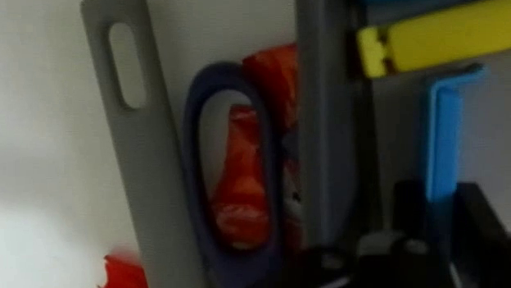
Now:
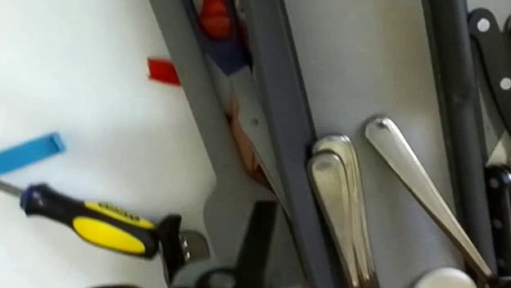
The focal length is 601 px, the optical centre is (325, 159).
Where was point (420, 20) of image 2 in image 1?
out of view
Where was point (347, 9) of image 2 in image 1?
hidden
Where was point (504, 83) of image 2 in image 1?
out of view
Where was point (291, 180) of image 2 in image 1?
out of view
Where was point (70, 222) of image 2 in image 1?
out of view
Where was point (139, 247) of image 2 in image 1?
out of view
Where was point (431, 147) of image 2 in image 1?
out of view
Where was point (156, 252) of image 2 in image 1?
out of view
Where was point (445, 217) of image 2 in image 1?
out of view
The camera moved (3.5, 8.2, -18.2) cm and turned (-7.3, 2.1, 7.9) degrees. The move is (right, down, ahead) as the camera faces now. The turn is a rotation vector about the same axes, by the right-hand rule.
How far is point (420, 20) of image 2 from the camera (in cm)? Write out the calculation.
Same point in image 1: out of view, so can't triangulate
Depth: about 37.1 cm
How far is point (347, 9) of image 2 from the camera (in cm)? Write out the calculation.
Same point in image 1: hidden, so can't triangulate
Depth: about 36.8 cm
